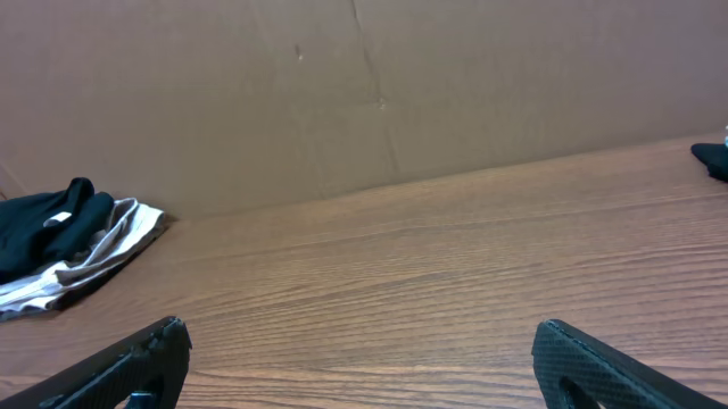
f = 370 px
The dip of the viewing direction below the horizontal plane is 25°.
